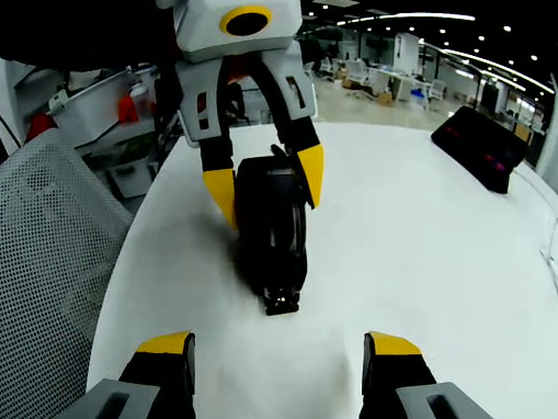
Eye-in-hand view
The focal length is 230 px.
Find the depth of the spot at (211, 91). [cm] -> The depth is 14.1 cm.
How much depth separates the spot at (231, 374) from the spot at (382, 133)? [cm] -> That's about 29.7 cm.
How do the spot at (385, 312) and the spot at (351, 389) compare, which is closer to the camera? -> the spot at (351, 389)
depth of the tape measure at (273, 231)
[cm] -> It's roughly 14.4 cm from the lens.
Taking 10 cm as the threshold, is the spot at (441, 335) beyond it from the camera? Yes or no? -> Yes
